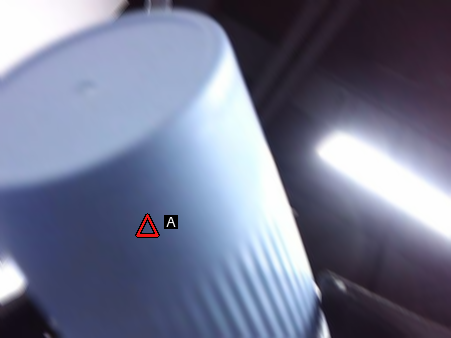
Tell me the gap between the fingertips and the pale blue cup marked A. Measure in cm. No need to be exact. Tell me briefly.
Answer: approx 6cm
